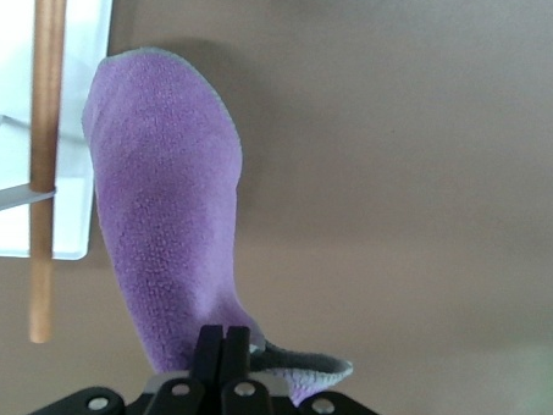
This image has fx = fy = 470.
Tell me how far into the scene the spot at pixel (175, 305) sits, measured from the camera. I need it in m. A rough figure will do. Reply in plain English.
Estimated at 0.17 m.
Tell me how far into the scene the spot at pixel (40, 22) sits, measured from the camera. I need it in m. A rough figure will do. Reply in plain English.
Estimated at 0.21 m.
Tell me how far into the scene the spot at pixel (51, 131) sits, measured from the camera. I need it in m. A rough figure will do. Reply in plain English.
Estimated at 0.24 m.
